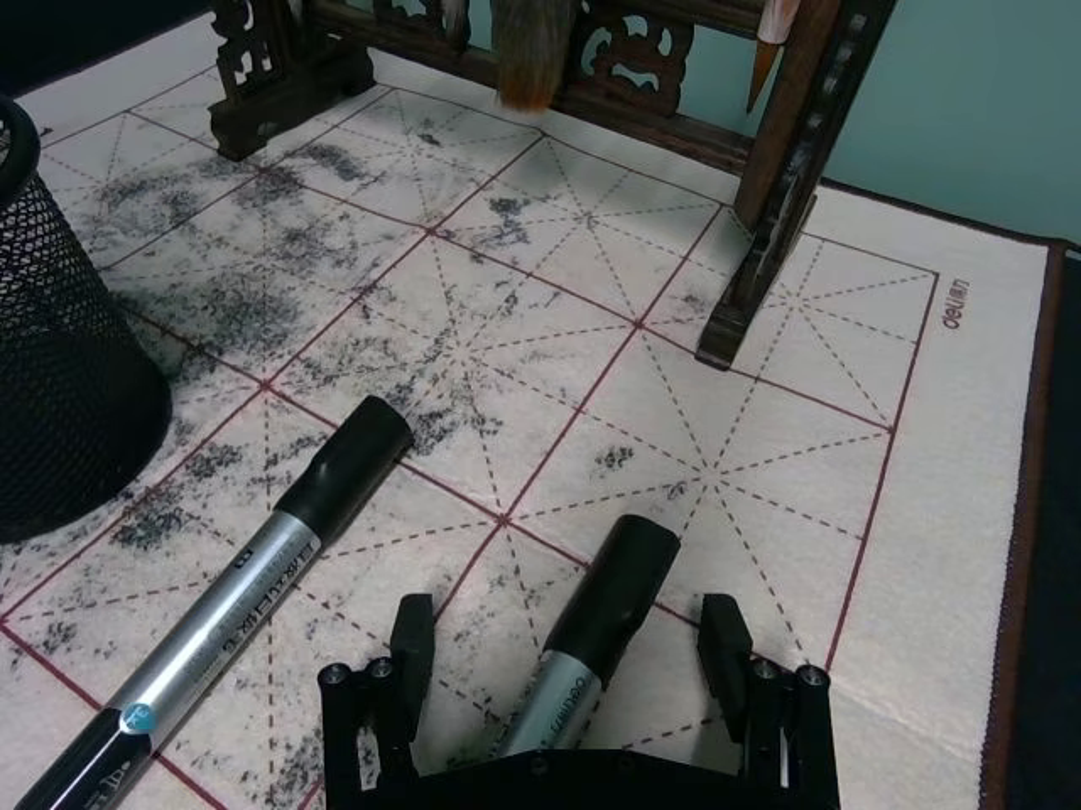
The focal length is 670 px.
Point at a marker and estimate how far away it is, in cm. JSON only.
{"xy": [107, 758], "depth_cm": 15.2}
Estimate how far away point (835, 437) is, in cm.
23.1
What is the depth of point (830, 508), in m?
0.213
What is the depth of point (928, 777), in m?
0.165
